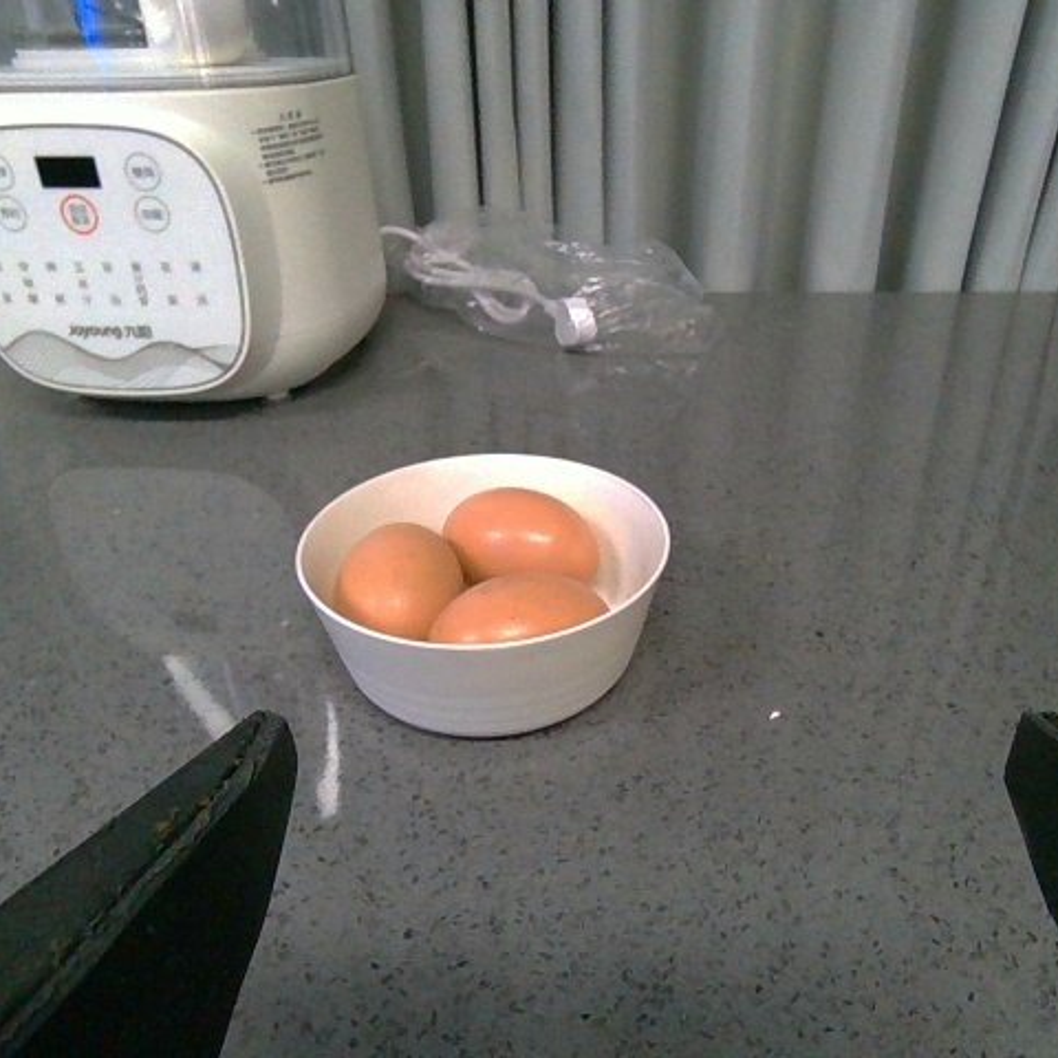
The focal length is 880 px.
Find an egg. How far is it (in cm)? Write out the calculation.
Position in the image: (505, 530)
Opposite edges: (444, 535), (594, 535)
Size in the image = 594 − 444 = 150 px
True size ≈ 5.2 cm
Distance from the camera = focal length × true size / size in the image = 880 × 5.2 / 150 = 30.5 cm
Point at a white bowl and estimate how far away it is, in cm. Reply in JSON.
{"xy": [497, 688], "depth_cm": 24.3}
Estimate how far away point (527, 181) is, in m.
0.67
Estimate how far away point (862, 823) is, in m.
0.24
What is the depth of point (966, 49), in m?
0.62
